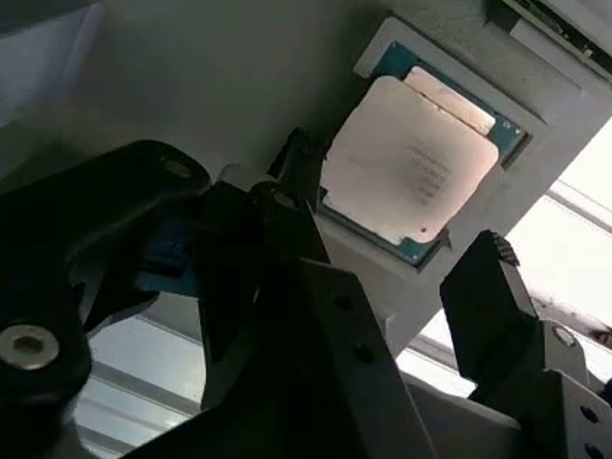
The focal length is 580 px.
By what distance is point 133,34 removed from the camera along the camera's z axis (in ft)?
0.561

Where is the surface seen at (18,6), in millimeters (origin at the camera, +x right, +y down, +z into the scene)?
(-70, -55, 148)

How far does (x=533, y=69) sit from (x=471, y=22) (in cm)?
2.3

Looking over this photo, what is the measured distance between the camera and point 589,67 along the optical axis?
14.1cm

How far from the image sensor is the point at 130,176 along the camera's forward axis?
10.4 cm

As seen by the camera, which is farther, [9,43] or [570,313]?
[570,313]

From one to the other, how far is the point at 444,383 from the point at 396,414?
17.2 cm

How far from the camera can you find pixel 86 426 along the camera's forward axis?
0.856 feet

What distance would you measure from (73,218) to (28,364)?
0.096 feet

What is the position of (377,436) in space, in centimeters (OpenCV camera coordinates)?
(0.9, 2.4, 6.7)

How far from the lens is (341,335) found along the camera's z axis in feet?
0.269

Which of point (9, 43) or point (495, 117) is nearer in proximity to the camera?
point (9, 43)

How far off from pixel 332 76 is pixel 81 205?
3.87 inches

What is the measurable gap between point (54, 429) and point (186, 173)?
0.188 feet

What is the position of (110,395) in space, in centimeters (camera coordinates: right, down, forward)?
(-8.2, 7.0, 25.1)

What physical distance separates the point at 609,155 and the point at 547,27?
0.218 feet

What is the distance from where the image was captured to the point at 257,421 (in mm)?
75

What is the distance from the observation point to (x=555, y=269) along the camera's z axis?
0.665 ft

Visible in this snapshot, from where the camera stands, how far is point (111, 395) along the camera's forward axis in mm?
251

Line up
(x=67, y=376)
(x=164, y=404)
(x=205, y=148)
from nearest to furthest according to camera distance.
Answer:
1. (x=67, y=376)
2. (x=205, y=148)
3. (x=164, y=404)

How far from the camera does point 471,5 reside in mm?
158

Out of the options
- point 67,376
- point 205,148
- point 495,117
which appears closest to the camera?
point 67,376
